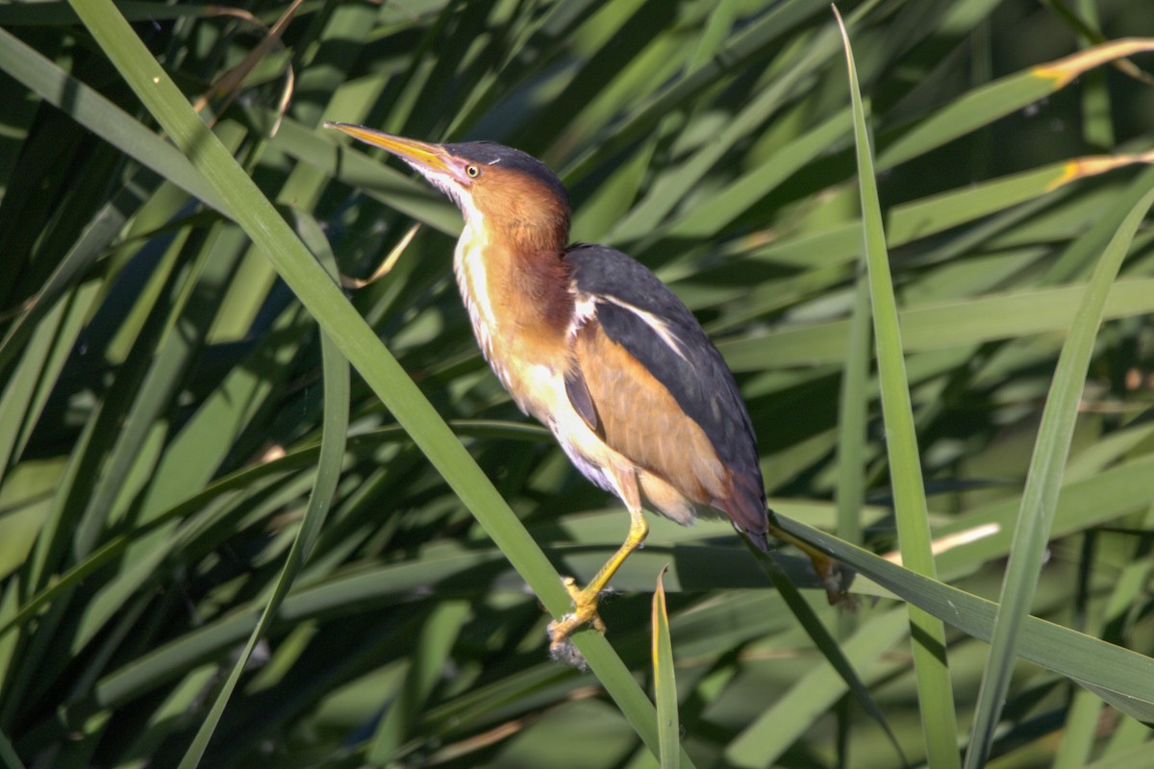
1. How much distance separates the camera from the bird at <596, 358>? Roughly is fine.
23 inches
